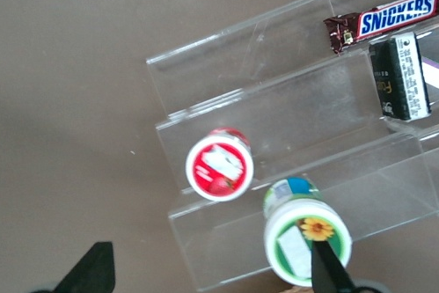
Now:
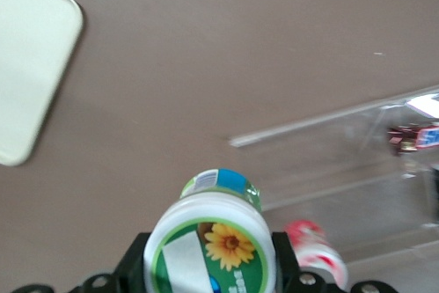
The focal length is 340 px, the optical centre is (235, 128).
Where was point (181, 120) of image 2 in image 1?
[94, 45]
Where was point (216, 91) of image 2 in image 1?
[129, 7]
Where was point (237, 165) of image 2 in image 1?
[162, 90]
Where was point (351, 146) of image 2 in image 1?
[288, 53]
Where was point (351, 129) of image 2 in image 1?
[286, 34]
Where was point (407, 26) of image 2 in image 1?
out of view
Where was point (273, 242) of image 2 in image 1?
on the gripper
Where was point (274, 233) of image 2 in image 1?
on the gripper
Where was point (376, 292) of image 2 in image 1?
on the gripper
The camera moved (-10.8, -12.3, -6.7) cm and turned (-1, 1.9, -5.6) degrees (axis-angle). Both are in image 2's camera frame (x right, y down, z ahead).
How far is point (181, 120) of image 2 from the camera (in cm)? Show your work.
In image 1: (94, 45)
Lens distortion: small
With the camera's turn undone = (94, 45) rotated by (1, -1.9, 5.6) degrees = (89, 23)
Parallax in y = 23 - 120 = -97 px
Pixels from centre = 23 - 128 = -105 px
Depth = (focal length * move down - pixels from centre * move ahead) / parallax = (340 * (-12.3) - (-105) * (-6.7)) / (-97) = (-4182 - 703.5) / (-97) = -4885.5 / (-97) = 50.4 cm
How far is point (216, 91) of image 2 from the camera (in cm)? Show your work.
In image 1: (129, 7)
Lens distortion: small
With the camera's turn undone = (129, 7) rotated by (1, -1.9, 5.6) degrees = (129, -12)
Parallax in y = -12 - 91 = -103 px
Pixels from centre = -12 - 128 = -140 px
Depth = (focal length * move down - pixels from centre * move ahead) / parallax = (340 * (-12.3) - (-140) * (-6.7)) / (-103) = (-4182 - 938) / (-103) = -5120 / (-103) = 49.7 cm
